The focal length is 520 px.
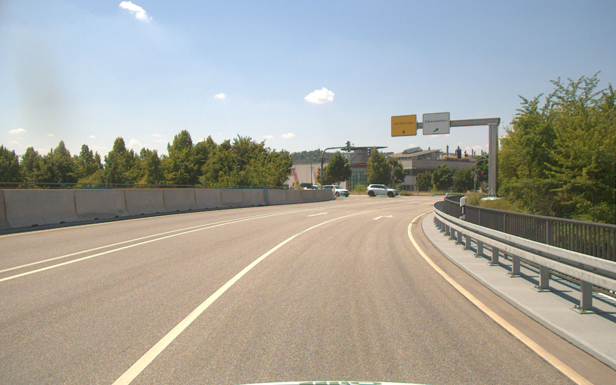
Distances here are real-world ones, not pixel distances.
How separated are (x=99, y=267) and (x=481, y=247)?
8.08 metres

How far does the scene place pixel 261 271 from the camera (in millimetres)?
9775

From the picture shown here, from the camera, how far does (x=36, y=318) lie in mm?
6026

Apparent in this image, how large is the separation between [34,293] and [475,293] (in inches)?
259

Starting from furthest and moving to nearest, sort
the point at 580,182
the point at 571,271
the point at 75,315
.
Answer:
the point at 580,182
the point at 571,271
the point at 75,315

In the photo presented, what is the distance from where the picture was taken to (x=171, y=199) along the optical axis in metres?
26.3

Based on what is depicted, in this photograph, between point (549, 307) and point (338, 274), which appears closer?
point (549, 307)

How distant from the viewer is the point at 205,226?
769 inches

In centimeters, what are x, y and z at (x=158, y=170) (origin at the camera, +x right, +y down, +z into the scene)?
(-2019, -233, 6773)

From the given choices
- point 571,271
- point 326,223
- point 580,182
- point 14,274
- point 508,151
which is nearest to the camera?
point 571,271

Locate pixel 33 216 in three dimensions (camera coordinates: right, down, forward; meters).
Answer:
(-8.83, 0.81, 16.35)

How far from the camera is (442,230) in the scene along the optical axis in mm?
18366

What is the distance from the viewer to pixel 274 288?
8.16m

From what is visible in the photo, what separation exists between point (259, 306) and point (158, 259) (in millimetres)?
4919

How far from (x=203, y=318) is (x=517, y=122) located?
37.5m

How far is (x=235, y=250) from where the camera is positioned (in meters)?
12.8

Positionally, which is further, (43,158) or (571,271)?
(43,158)

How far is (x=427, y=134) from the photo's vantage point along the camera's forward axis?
169ft

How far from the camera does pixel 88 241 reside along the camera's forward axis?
45.6 feet

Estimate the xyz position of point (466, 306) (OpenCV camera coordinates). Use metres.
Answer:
(2.16, 1.57, 7.29)

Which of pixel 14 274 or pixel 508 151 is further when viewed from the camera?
pixel 508 151

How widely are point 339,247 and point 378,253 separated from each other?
1359 mm

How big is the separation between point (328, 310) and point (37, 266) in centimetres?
609
